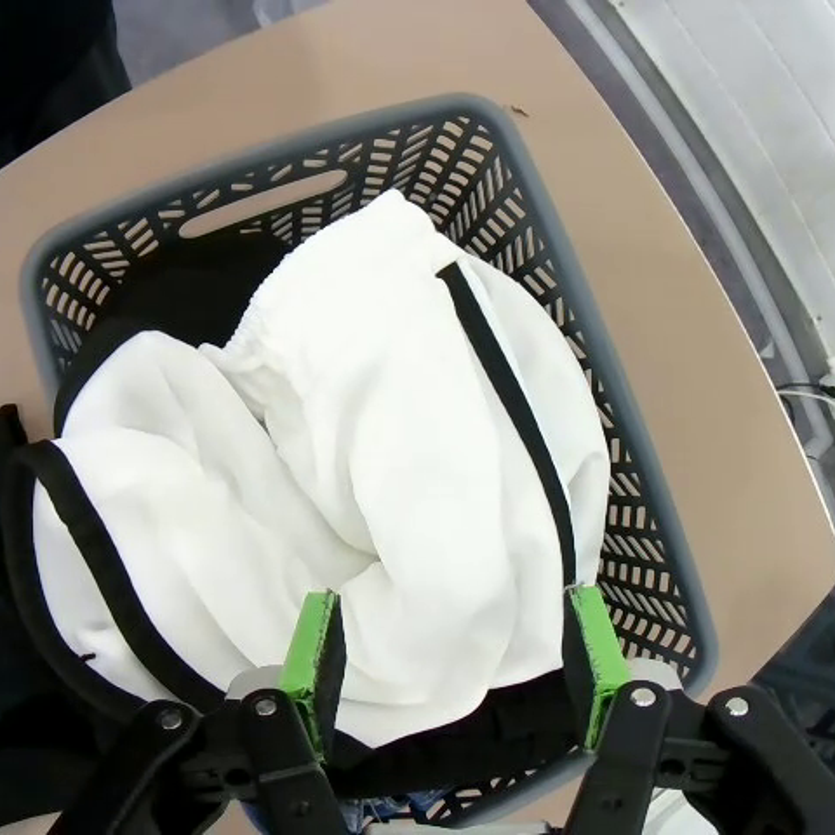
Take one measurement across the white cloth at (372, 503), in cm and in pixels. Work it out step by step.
Physical size ≈ 16.0 cm
Opposite edges: (254, 296), (481, 696)
Size in pixels = √((481 − 254)² + (696 − 296)²) = 460 px
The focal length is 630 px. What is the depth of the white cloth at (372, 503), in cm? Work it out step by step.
Distance from the camera = focal length × physical size / size in pixels = 630 × 16.0 / 460 = 21.9 cm
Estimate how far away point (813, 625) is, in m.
1.450
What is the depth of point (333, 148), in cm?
25.3
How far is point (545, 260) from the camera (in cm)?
27.2
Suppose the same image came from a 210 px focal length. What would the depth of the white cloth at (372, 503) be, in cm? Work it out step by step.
Distance from the camera = focal length × physical size / size in pixels = 210 × 16.0 / 460 = 7.3 cm
